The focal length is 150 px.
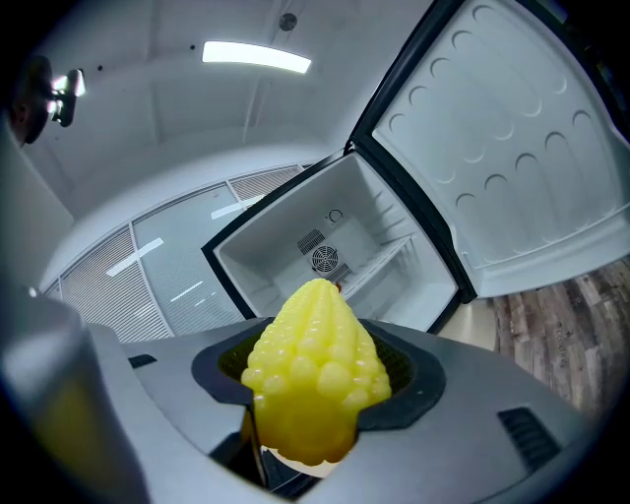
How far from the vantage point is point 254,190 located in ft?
5.31

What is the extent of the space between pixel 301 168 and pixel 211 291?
199.6 cm

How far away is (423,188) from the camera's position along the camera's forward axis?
222mm

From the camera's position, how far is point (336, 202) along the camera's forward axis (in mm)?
482

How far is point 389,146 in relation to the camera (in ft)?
0.73

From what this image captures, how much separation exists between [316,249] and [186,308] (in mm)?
1177

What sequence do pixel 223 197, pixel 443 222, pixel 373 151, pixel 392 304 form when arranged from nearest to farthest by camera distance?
pixel 443 222
pixel 373 151
pixel 392 304
pixel 223 197

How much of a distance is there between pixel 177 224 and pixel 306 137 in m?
2.69

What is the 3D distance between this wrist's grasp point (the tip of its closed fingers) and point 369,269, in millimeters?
268

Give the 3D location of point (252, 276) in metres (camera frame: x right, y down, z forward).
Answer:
(-0.153, 0.067, 0.339)

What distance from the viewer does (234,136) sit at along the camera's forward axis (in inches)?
71.16

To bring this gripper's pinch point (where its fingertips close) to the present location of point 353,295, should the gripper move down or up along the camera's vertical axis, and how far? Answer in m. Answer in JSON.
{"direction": "down", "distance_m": 0.101}

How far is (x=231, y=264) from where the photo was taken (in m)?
0.28

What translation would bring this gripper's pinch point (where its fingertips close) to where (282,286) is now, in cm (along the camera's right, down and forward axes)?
(-10.0, 6.8, 34.4)

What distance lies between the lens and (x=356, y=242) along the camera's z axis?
478 millimetres

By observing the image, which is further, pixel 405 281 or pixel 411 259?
pixel 405 281

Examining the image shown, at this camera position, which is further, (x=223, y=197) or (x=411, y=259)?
(x=223, y=197)

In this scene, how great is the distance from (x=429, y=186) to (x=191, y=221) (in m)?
1.68

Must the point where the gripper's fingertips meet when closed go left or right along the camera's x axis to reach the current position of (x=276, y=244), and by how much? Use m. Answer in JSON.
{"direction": "left", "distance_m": 0.113}

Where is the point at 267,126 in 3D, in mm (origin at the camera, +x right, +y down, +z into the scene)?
(-876, -2187, 2161)

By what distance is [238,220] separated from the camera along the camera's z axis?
10.52 inches

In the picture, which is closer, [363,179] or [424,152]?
[424,152]

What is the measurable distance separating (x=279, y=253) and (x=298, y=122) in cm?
325.2

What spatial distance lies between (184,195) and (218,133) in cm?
132.9

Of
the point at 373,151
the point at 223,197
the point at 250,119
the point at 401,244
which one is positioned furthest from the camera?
the point at 250,119

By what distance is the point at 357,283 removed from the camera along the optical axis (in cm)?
31.5

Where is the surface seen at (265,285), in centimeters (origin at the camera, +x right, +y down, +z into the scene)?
(-13.3, 9.9, 37.1)
